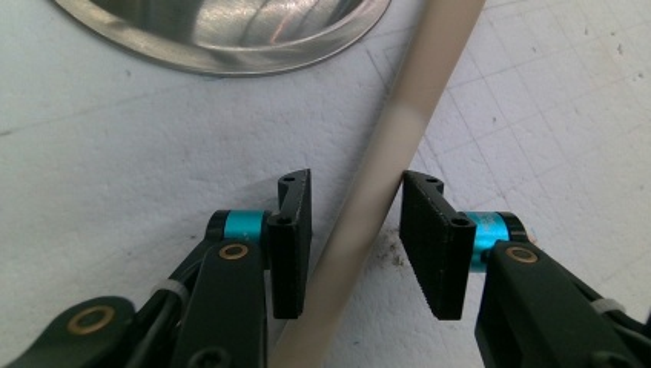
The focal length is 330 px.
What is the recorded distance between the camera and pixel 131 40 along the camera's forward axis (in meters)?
0.106

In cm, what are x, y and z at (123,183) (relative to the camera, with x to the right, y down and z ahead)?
(-5.9, 0.0, 9.8)

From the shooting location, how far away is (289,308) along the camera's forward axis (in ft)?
0.241

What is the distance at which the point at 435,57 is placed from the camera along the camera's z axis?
0.363ft

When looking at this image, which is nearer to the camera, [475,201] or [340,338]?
[340,338]

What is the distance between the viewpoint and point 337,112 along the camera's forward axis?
120mm

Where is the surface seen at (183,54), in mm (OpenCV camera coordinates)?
(-46, -42, 109)

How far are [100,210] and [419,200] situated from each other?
89mm

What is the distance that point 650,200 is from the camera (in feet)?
0.468

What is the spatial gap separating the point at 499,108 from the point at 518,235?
0.256 feet

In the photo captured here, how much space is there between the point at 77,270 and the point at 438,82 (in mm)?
120

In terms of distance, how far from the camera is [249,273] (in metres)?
0.061

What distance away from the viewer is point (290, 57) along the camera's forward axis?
11.8 centimetres

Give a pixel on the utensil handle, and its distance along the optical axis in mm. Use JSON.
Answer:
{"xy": [376, 190], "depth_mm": 94}

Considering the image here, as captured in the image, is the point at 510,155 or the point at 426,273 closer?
the point at 426,273

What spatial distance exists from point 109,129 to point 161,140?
1.5cm

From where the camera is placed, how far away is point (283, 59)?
0.117 metres
